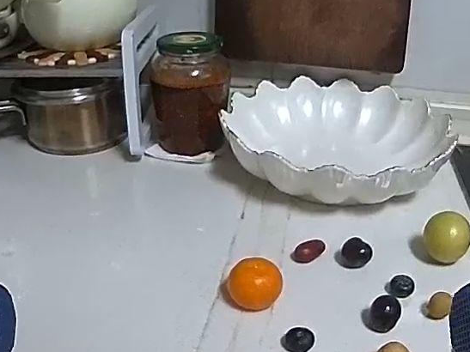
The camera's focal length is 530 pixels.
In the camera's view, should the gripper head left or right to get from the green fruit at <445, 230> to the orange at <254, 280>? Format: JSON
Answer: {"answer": "left"}
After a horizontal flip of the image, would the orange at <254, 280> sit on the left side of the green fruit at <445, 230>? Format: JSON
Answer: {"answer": "no"}
